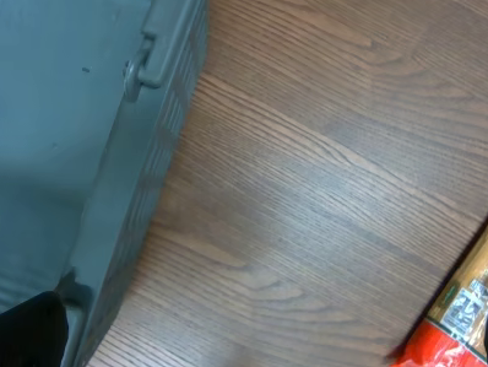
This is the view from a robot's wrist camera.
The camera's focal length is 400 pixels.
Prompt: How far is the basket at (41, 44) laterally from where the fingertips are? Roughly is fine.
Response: 240 mm left

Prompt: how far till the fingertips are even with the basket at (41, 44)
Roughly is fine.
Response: approx. 359 mm

